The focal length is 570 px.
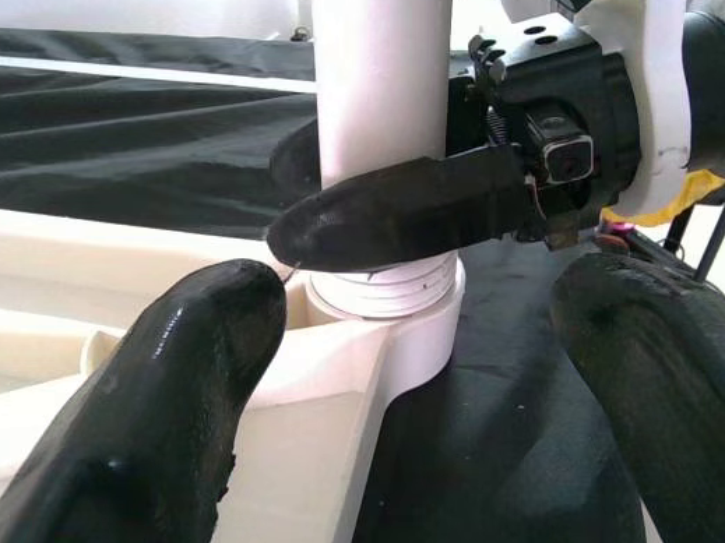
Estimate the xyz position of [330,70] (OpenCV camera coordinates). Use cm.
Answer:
(-0.9, -5.4, 15.0)

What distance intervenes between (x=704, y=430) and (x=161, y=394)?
0.198 feet

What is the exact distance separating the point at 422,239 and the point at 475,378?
12.4 cm

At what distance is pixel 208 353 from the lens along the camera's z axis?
7.1 centimetres

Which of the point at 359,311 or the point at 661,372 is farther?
the point at 359,311

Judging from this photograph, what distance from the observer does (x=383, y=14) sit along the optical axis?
13.9 cm

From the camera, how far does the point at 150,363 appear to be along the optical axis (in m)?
0.066

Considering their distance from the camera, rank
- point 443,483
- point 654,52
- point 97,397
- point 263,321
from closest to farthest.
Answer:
point 97,397 → point 263,321 → point 654,52 → point 443,483

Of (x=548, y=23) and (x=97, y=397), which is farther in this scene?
(x=548, y=23)

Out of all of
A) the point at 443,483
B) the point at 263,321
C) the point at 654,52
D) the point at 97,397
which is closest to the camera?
the point at 97,397

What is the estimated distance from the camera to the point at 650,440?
2.85 inches

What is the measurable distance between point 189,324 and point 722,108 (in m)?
0.149

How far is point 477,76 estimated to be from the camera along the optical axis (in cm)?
16.0

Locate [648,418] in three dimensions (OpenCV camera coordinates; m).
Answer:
(0.037, 0.019, 0.072)

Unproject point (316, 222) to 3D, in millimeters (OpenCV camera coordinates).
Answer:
(-12, -13, 143)

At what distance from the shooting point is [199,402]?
0.219ft

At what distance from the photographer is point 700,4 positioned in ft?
0.508

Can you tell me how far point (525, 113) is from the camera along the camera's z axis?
0.139m

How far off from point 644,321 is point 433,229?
73 millimetres

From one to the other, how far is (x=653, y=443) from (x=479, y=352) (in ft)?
0.624

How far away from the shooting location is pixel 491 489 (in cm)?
20.4

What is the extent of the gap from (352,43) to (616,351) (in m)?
0.103
